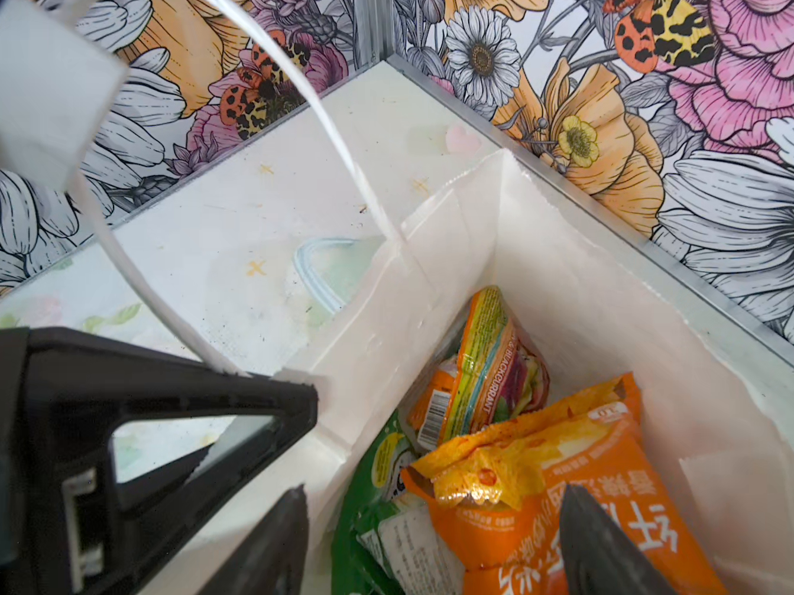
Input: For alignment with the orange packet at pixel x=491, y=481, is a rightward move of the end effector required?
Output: Yes.
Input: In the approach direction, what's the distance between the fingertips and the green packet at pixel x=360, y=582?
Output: 0.063 m.
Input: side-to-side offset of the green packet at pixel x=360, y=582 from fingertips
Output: Left 0.038 m.
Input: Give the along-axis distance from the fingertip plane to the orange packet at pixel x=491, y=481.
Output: 0.067 m.
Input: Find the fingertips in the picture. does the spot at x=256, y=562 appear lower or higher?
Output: Lower.
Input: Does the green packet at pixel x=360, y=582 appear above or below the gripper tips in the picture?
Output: Below.
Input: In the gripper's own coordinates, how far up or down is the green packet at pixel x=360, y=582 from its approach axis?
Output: Down 0.146 m.
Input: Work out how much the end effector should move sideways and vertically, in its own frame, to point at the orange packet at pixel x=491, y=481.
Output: Right 0.029 m, down 0.076 m.
